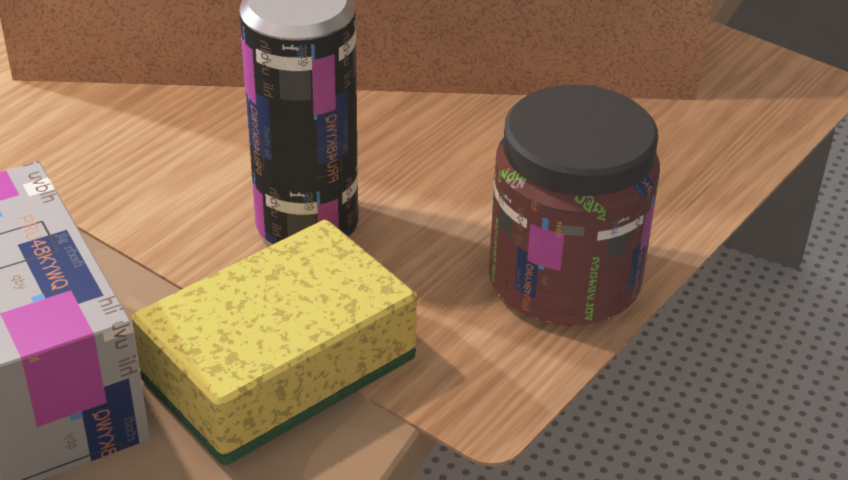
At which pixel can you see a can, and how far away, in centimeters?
(301, 113), 66.2 centimeters

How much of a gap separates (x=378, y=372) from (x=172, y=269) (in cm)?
12.9

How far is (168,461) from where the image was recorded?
2.032 ft

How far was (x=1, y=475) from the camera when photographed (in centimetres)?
59.6

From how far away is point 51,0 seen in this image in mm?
802

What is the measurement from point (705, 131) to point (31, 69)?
1.281ft

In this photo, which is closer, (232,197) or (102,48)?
(232,197)

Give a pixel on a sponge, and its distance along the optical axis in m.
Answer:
(275, 339), 0.617 m

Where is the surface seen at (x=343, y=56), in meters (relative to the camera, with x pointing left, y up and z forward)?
(0.037, 0.084, 0.655)

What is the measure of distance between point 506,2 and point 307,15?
0.603ft

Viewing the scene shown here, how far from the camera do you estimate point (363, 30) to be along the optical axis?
0.81m

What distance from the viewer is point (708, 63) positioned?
0.86 m

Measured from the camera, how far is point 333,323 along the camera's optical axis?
2.053ft

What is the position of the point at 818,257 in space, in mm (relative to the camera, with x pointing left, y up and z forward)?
(-486, -22, 1762)

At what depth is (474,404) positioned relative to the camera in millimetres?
646

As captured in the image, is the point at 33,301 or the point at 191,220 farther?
the point at 191,220

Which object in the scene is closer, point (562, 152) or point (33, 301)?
point (33, 301)

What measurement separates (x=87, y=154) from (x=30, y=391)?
23.5 cm

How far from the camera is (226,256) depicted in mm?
720
